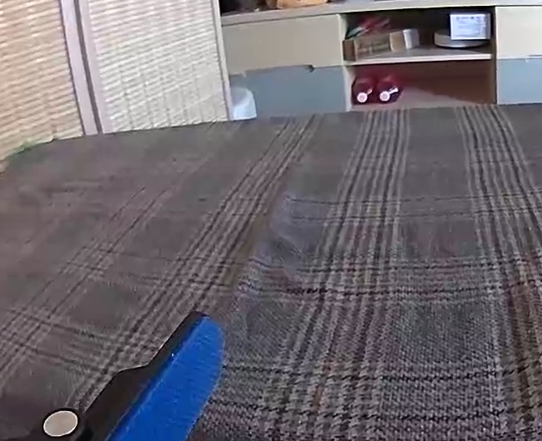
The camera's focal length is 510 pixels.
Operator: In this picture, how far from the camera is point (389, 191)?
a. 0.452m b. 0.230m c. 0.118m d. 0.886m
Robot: a
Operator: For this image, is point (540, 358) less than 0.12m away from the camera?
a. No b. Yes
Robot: a
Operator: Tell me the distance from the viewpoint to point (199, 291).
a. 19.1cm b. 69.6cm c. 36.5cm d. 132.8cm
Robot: c
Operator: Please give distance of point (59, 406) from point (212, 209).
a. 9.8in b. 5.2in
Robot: a
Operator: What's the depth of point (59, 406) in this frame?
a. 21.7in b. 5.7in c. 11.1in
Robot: c
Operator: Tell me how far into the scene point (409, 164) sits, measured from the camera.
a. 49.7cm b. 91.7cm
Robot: a
